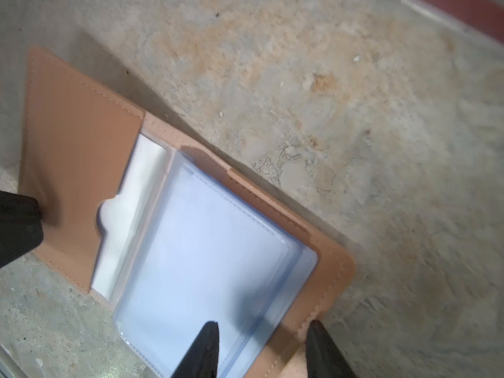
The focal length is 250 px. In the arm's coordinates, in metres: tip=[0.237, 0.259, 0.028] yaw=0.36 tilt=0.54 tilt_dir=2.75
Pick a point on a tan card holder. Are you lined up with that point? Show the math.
Tan card holder: pixel (83, 125)
Where the gripper would land: (264, 323)
Gap right in the picture ≈ -0.086 m
Gap up in the picture ≈ 0.076 m
Picture right, in the arm's axes = (cos(yaw), sin(yaw)) = (cos(0.36), sin(0.36)) = (0.936, 0.352)
Picture up, in the arm's axes = (-sin(yaw), cos(yaw)) = (-0.352, 0.936)
Move = gap right * picture right + gap up * picture up = -0.086 * (0.936, 0.352) + 0.076 * (-0.352, 0.936) = (-0.107, 0.041) m
Target = tip + move = (0.237, 0.259) + (-0.107, 0.041) = (0.130, 0.300) m
Length of the move = sqrt((-0.107)^2 + 0.041^2) = 0.115 m
Lined up (within 0.02 m)? 0.115 >= 0.02, so no
